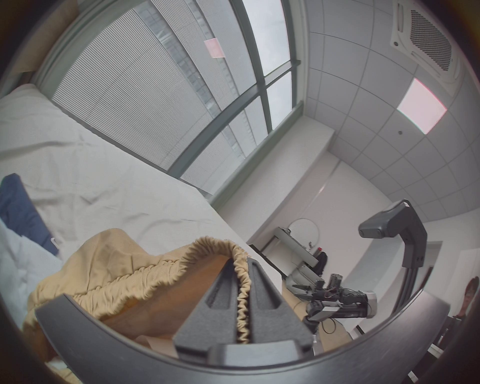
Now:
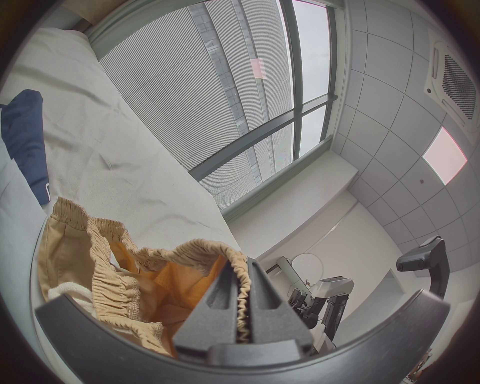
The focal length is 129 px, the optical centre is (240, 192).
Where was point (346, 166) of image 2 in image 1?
[322, 128]
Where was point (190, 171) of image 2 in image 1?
[169, 169]
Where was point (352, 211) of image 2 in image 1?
[336, 171]
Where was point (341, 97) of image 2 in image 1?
[304, 61]
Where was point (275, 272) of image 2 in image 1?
[274, 243]
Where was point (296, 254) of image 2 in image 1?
[290, 222]
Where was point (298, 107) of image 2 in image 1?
[260, 80]
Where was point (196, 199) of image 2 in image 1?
[178, 197]
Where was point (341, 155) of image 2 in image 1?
[315, 119]
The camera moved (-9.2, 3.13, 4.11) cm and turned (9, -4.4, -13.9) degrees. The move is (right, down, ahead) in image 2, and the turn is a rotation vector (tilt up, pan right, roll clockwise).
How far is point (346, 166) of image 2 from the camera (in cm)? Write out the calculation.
In image 1: (322, 128)
Lens distortion: too large to triangulate
Estimated depth ≈ 213.6 cm
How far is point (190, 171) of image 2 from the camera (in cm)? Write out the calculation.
In image 1: (169, 169)
Lens distortion: too large to triangulate
Estimated depth ≈ 141.8 cm
